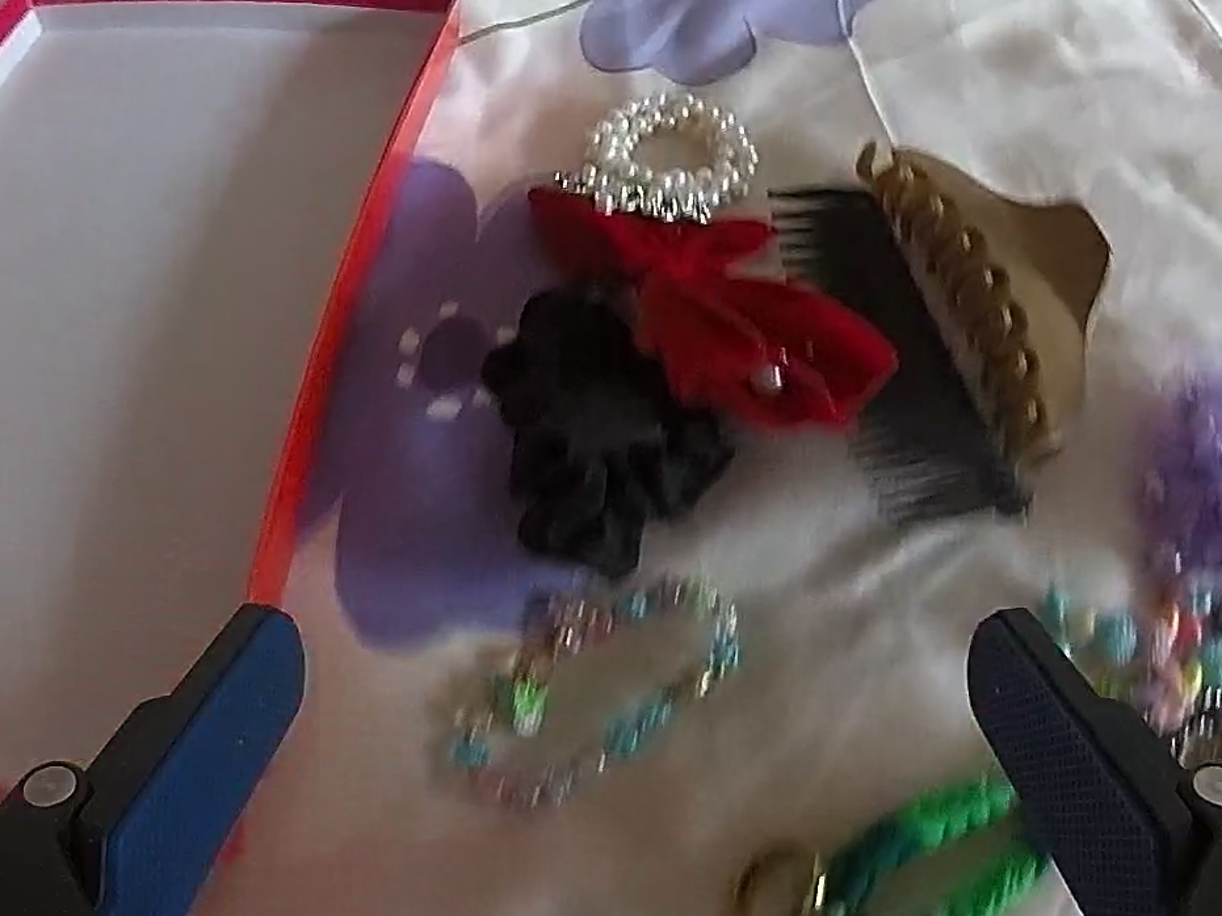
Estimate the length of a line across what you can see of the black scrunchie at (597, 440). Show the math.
Physical span ≈ 6.1 cm
Opposite edges: (499, 345), (657, 523)
Apparent span = √((657 − 499)² + (523 − 345)²) = 238 px
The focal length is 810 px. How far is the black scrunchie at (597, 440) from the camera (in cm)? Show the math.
Distance from the camera = focal length × physical span ÷ apparent span = 810 × 6.1 ÷ 238 = 20.8 cm
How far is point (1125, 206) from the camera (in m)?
0.279
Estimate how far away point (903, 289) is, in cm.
24.5
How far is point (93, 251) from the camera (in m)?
0.224
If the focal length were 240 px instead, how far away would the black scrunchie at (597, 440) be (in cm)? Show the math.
Distance from the camera = focal length × physical span ÷ apparent span = 240 × 6.1 ÷ 238 = 6.2 cm
